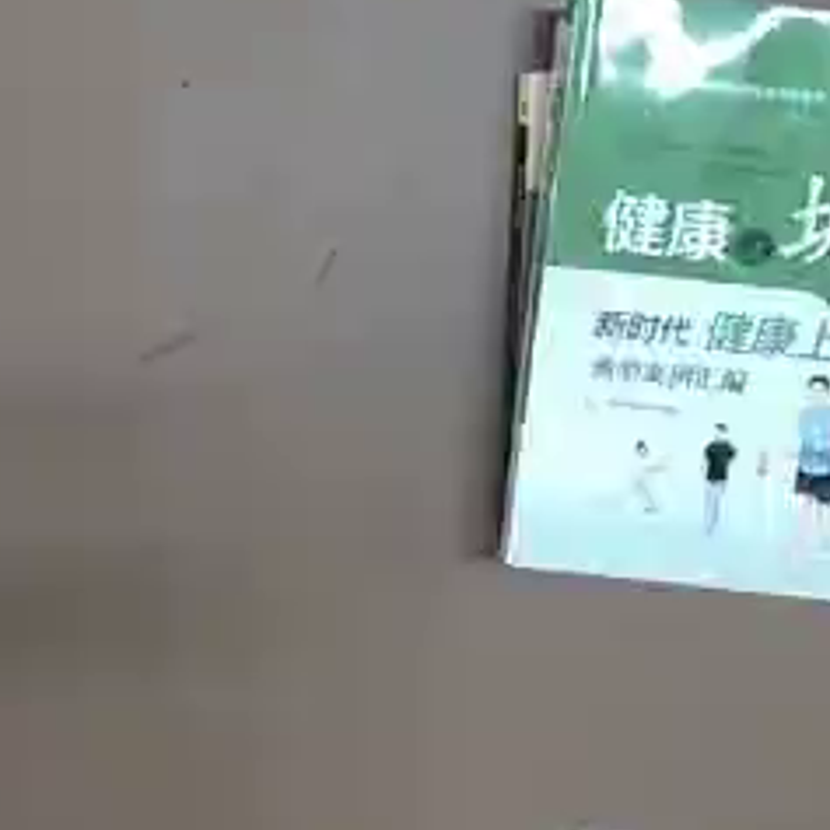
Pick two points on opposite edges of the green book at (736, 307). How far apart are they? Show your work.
Actual size ≈ 23.9 cm
Opposite edges: (706, 586), (770, 4)
Size in pixels = √((770 - 706)² + (586 - 4)²) = 586 px
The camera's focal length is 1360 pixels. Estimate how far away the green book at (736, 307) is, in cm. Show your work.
Depth = focal length × actual size / size in pixels = 1360 × 23.9 / 586 = 55.5 cm
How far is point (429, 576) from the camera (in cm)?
60.7
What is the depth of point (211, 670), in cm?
61.3
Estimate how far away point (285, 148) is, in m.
0.585
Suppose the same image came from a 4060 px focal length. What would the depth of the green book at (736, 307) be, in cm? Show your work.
Depth = focal length × actual size / size in pixels = 4060 × 23.9 / 586 = 165.6 cm
